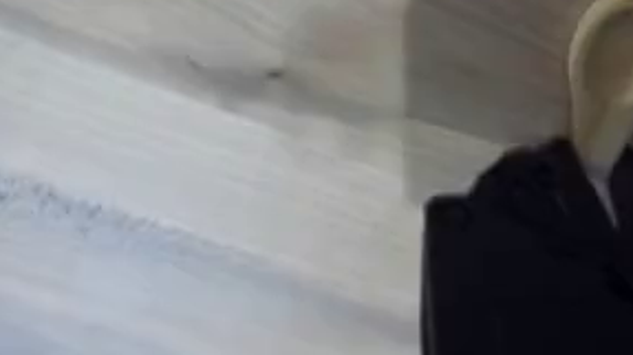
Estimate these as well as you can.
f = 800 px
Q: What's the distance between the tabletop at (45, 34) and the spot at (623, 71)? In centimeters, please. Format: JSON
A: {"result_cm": 14.0}
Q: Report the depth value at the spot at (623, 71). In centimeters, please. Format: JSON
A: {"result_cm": 18.5}
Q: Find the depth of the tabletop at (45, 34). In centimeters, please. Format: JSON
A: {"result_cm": 20.1}
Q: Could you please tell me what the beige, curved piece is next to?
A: The beige, curved piece is next to a black object.
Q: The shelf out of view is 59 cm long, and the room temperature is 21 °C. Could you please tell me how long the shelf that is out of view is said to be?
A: The shelf is said to be 59 cm long.
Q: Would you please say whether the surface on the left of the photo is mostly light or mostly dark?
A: The surface on the left is mostly light.
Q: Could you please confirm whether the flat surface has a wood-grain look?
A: Yes, it does.
